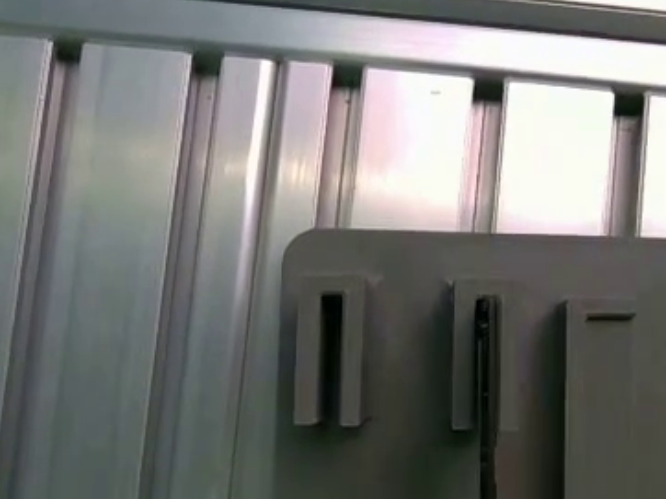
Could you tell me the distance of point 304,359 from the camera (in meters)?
0.166

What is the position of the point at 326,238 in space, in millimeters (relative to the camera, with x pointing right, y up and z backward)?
(-1, 3, -194)

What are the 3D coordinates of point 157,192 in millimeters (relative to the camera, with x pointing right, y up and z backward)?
(-47, 15, -207)

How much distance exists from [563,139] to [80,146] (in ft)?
0.434

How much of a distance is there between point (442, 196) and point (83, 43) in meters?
0.108

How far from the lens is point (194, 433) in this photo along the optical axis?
0.197m

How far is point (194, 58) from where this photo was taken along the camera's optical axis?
0.212m

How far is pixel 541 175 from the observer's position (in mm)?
195

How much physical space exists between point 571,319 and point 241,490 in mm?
97

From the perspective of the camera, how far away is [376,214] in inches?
7.81

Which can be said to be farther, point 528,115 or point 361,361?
point 528,115

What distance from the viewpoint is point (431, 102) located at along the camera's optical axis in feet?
0.660

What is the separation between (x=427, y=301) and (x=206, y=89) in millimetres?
85

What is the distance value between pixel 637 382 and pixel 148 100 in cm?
15.2

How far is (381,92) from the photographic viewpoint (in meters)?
0.203

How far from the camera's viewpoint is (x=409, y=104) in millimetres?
202

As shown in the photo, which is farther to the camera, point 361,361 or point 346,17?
point 346,17

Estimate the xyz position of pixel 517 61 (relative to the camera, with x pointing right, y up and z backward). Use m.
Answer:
(0.051, 0.052, -0.200)

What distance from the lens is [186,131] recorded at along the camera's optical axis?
0.209 metres

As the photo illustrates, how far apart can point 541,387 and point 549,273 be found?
0.030 meters

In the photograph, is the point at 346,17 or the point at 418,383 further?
the point at 346,17
